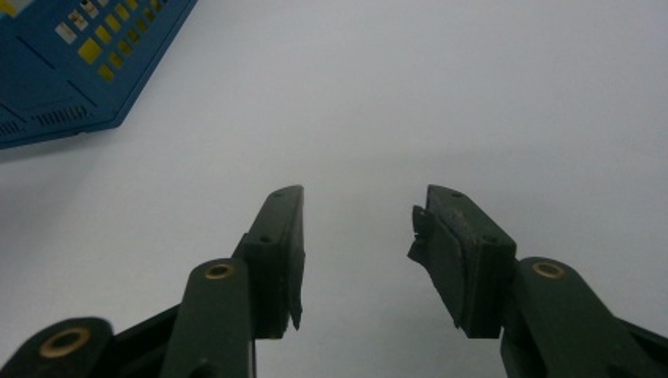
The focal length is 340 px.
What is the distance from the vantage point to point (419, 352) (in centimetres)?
12.4

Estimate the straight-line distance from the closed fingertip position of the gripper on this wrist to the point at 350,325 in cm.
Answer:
5.4

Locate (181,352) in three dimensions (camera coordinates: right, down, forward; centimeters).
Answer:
(-2.2, 2.4, 5.0)

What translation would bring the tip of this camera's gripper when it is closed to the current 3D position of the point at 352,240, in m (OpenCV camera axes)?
(0.000, 0.017, 0.046)

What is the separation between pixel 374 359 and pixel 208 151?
16.6 centimetres

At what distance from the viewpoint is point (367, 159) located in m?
0.183

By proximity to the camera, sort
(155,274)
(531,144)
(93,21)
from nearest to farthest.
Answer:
(531,144), (155,274), (93,21)

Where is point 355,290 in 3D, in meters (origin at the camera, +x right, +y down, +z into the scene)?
(0.009, 0.043, 0.145)

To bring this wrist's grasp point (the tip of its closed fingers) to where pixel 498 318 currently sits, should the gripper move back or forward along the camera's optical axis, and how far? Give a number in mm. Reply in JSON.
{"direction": "back", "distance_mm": 40}

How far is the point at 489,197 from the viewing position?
150 millimetres

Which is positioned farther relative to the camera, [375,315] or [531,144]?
[531,144]

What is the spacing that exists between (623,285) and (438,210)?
81 millimetres

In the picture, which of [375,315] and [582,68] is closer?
[375,315]

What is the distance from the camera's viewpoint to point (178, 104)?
0.273 meters

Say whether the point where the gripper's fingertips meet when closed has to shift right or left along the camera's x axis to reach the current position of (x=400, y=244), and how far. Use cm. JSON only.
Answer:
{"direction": "right", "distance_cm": 2.1}

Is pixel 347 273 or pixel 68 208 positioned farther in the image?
pixel 68 208

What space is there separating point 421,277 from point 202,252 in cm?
11.3

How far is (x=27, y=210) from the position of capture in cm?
25.3

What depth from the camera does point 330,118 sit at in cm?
21.0

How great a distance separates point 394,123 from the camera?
19.2 centimetres

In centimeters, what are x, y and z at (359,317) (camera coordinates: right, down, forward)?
(1.1, 5.2, 13.8)

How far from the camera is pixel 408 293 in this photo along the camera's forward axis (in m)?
0.137

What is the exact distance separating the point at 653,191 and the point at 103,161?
32.6 centimetres

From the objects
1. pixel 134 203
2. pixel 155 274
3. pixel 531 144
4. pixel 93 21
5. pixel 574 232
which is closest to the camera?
pixel 574 232

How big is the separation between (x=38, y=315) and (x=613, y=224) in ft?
0.930

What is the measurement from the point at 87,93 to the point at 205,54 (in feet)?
0.330

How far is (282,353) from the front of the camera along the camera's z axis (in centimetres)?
13.9
